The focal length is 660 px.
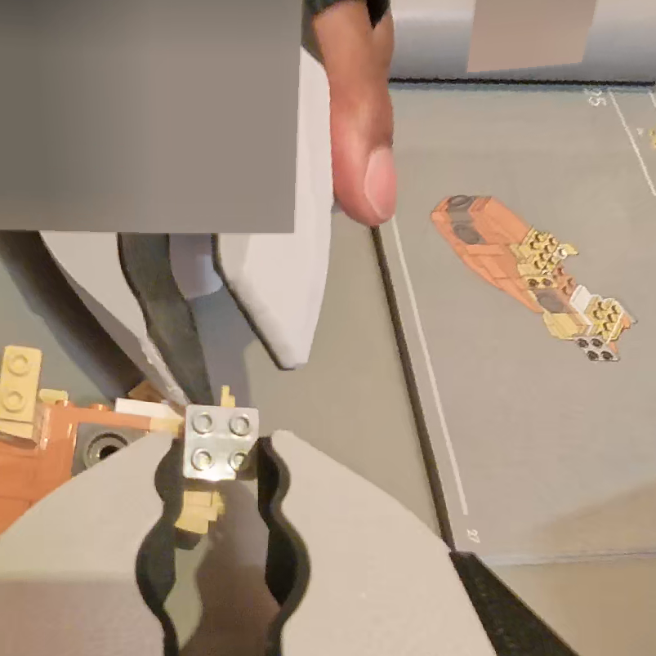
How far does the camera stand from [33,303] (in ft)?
0.622

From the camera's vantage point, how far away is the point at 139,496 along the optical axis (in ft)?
0.323

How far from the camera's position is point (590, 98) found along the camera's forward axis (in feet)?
0.982

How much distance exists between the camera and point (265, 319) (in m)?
0.132

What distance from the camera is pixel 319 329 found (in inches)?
8.18

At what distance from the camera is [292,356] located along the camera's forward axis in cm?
13.5
